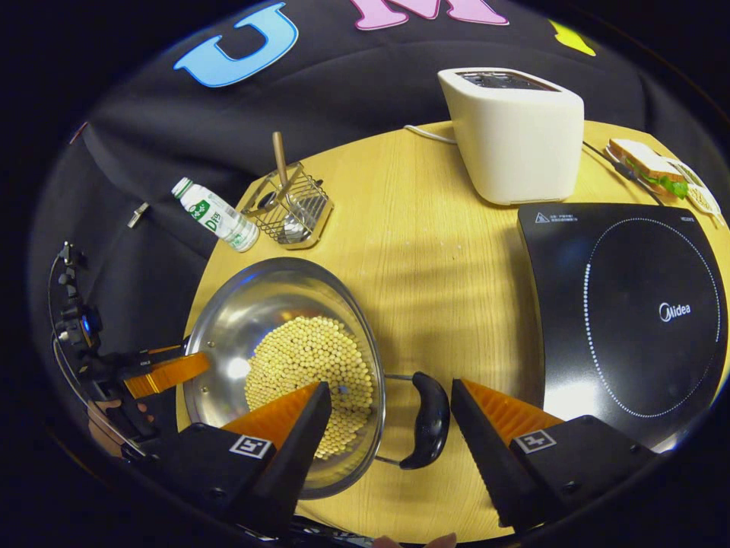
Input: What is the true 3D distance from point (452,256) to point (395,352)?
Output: 130 millimeters.
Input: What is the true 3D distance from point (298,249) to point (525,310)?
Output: 320 millimeters.
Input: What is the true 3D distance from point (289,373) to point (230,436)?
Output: 198 millimeters.
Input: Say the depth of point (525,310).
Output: 192 millimeters.
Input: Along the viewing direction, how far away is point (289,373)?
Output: 254 millimeters.
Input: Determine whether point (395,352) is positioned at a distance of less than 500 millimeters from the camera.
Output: Yes.
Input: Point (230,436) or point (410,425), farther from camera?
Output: Point (410,425).
